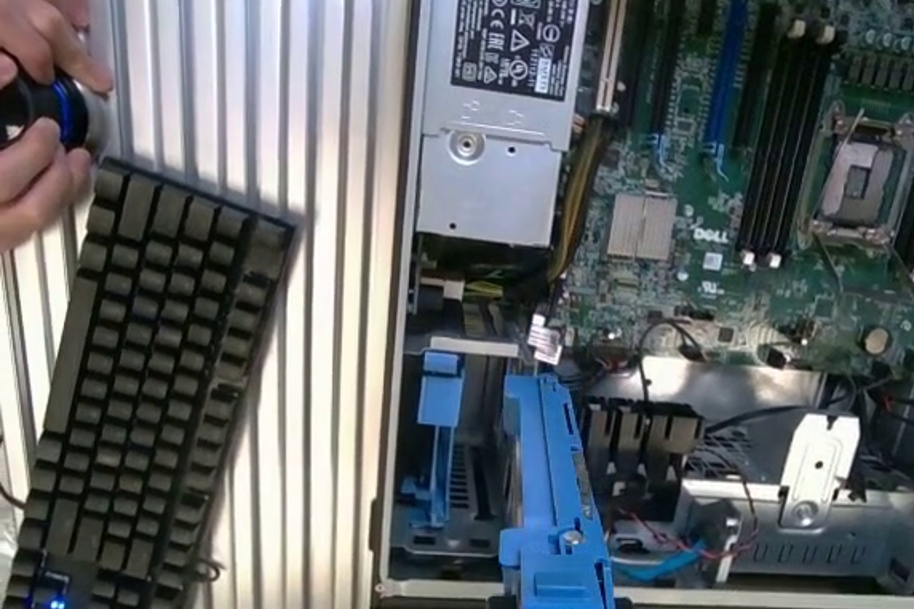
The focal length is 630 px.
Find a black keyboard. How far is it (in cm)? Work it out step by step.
Pixel: (179, 277)
Edge pixels: (43, 430), (221, 470)
Size in the image = √((221 − 43)² + (470 − 430)²) = 182 px
Physical size ≈ 12.4 cm
Distance from the camera = focal length × physical size ÷ size in the image = 630 × 12.4 ÷ 182 = 42.9 cm
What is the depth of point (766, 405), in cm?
51.5
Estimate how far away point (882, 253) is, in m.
0.474
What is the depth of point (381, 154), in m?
0.444
